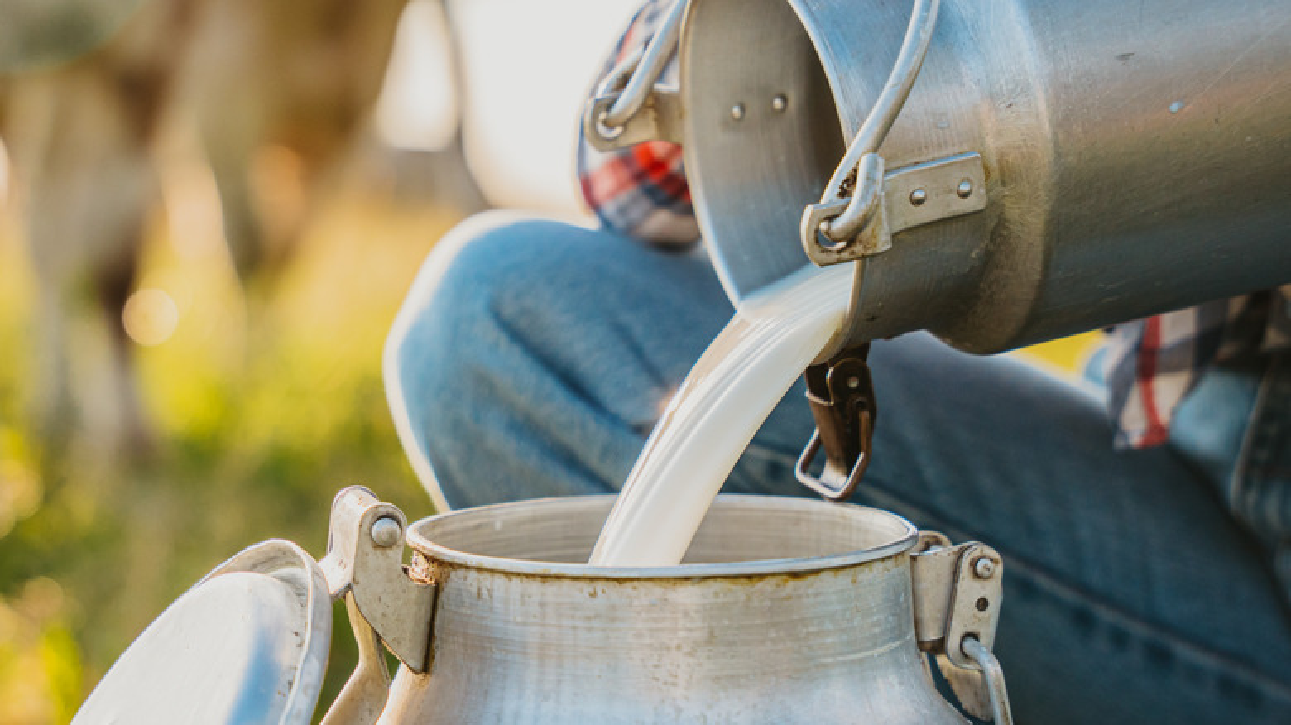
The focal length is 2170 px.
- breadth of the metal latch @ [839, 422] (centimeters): 2.4
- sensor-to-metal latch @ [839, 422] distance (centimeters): 83.8
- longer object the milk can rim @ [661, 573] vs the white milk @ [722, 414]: milk can rim
